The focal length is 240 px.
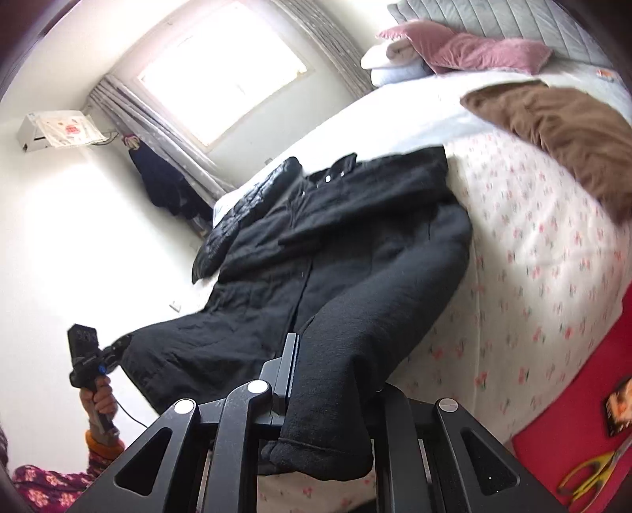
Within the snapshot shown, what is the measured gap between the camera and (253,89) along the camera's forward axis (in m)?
2.070

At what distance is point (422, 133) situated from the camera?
22.57 inches

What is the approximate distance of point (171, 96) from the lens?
1.853 m

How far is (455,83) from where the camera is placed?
0.718 metres

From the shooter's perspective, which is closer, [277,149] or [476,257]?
[476,257]

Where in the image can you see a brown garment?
(553, 130)

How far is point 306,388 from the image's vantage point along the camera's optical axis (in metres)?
0.074

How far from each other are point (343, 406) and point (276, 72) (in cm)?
300.9

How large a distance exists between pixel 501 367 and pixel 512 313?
6.3cm

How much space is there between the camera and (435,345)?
244 millimetres

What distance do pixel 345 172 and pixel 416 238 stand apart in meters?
0.336

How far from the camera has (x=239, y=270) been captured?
0.593 m

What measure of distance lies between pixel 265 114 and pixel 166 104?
47.48 inches

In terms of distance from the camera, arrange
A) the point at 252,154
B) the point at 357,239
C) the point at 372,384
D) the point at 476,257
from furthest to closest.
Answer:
the point at 252,154
the point at 357,239
the point at 476,257
the point at 372,384

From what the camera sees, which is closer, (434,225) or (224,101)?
(434,225)

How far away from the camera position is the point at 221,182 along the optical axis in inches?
88.68

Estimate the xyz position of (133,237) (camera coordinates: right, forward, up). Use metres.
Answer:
(-1.425, 1.496, 0.269)

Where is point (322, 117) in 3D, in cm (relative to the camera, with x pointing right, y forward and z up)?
(5.1, 227.9, 167.5)
